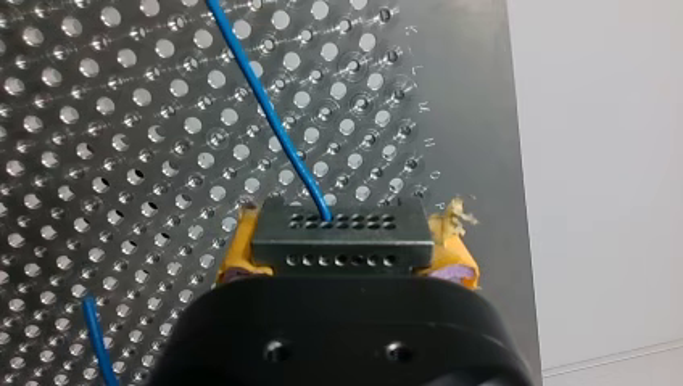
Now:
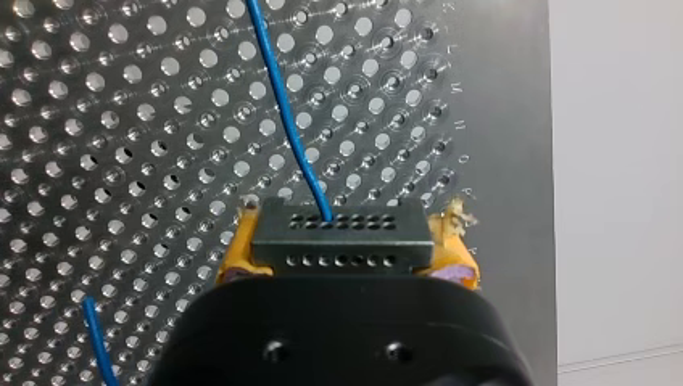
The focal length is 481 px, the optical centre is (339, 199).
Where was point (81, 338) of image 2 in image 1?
[83, 335]
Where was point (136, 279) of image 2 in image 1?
[137, 270]
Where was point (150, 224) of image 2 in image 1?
[150, 213]
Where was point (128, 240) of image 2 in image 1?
[127, 230]
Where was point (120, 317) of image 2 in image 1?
[122, 311]
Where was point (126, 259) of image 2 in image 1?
[127, 251]
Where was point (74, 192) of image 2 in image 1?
[72, 182]
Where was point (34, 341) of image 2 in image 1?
[35, 340]
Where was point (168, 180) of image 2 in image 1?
[166, 168]
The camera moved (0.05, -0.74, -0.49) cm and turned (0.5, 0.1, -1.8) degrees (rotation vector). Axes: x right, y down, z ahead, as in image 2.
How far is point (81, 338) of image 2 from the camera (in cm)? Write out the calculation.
Same point in image 1: (83, 335)
Lens distortion: small
With the camera's turn undone = (83, 335) rotated by (-0.5, -0.1, 1.8) degrees = (77, 332)
Shift in y = 332 - 338 = -6 px, too small to triangulate
Depth by eye ≈ 31.5 cm
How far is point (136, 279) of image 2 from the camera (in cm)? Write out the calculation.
Same point in image 1: (137, 270)
Lens distortion: small
With the camera's turn undone = (137, 270) rotated by (-0.5, -0.1, 1.8) degrees = (134, 268)
Shift in y = 268 - 279 = -11 px
Pixels from centre = 268 - 199 = 69 px
Depth = (focal length × move down - pixels from centre × move ahead) / shift = (481 × (-0.74) - 69 × (-0.49)) / (-11) = (-355.94 - (-33.81)) / (-11) = -322.13 / (-11) = 29.3 cm
